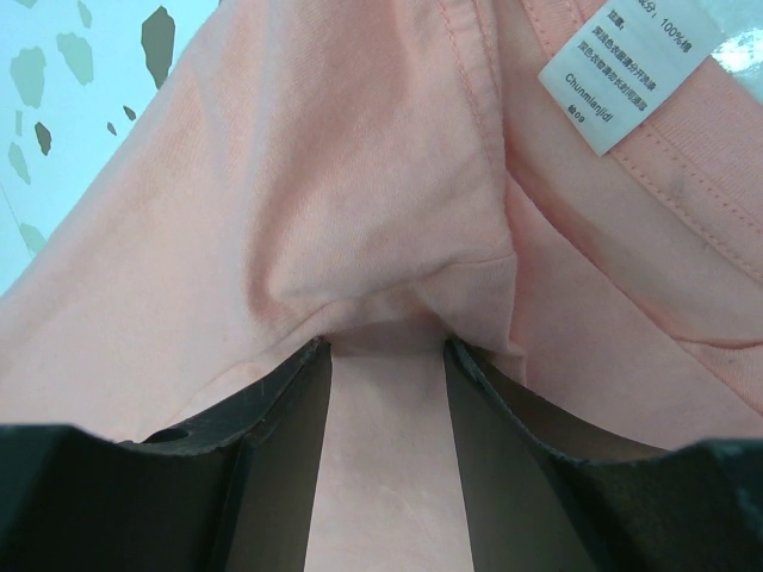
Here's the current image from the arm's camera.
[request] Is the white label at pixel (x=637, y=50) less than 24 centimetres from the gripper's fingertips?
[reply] yep
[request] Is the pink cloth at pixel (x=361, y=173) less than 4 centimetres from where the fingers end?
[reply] nope
